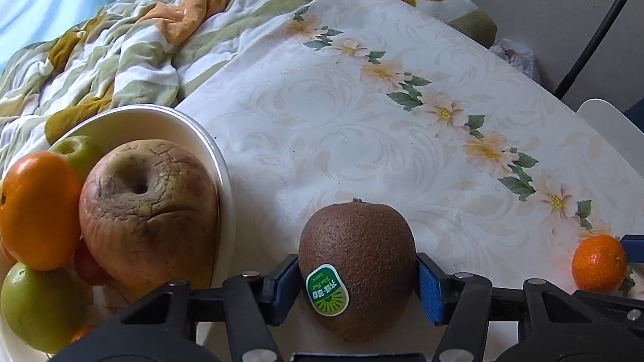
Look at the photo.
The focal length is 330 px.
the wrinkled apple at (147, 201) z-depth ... 11 cm
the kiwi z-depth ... 13 cm
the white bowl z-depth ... 18 cm
